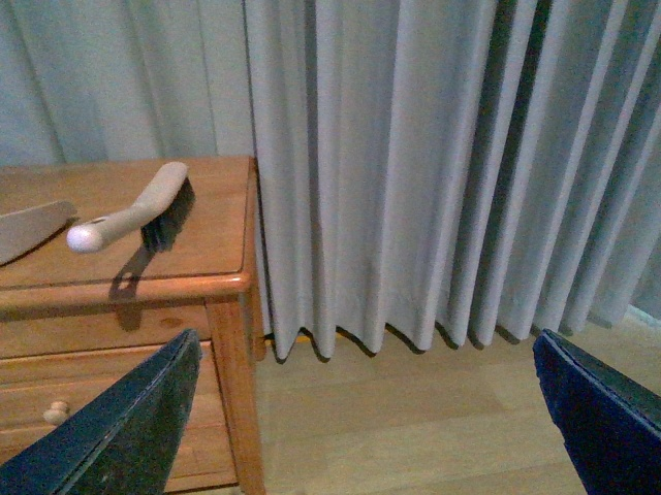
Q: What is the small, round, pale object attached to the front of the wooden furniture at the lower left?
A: A drawer knob
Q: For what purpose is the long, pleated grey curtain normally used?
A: Covering a window or screening an area
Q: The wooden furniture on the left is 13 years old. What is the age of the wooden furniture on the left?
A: The wooden furniture on the left is 13 years old.
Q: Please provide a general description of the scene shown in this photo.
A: A brown wooden cabinet stands on the left, with a pale-handled, dark-bristled brush and another pale object on its top. A long grey curtain hangs behind it above a light wood-toned floor. Two dark, mesh-textured gripper fingers extend into view from the lower left and lower right.
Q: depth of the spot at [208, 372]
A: 505mm
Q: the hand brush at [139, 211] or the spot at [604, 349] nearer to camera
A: the hand brush at [139, 211]
